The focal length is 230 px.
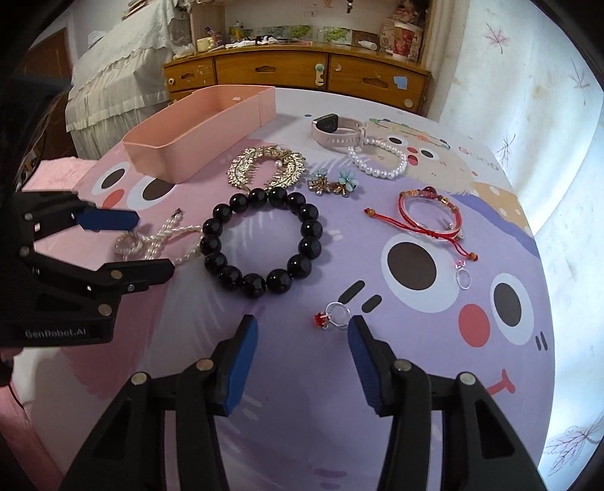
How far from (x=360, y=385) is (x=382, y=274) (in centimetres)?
7.3

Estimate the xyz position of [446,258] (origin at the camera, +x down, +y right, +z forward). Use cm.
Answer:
(-0.1, 11.2, 15.6)

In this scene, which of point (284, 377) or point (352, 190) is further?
point (352, 190)

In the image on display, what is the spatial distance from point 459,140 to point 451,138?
0.021m

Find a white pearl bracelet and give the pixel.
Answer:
(379, 161)

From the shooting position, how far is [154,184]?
0.655 feet

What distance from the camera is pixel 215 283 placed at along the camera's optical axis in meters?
0.141

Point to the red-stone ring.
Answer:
(334,316)

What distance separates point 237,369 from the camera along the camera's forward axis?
0.243 feet

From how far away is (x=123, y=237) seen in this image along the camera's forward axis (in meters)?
0.160

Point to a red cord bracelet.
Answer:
[427,217]

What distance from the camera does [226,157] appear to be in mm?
220

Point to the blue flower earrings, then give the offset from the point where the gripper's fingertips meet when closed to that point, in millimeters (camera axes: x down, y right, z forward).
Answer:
(333, 187), offset (-99, 24, 61)

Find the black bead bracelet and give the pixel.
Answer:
[261, 242]

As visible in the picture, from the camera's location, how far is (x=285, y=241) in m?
0.161

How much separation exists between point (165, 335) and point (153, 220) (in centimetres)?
10.7

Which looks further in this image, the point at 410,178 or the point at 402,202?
the point at 410,178

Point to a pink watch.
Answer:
(336,132)

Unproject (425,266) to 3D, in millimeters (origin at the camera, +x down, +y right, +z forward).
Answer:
(5, 89, 152)

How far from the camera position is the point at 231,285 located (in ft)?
0.430

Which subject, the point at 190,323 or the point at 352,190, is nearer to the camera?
the point at 190,323

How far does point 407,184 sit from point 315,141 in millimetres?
114

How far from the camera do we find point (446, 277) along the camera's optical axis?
5.78 inches
